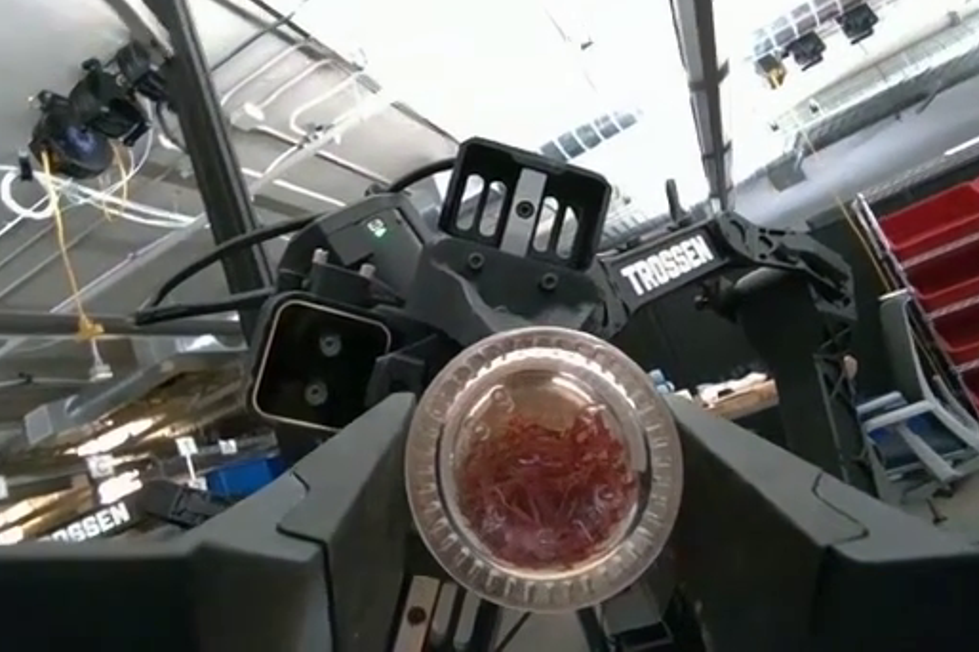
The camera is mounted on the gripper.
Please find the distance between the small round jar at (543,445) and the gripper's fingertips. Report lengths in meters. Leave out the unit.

0.019

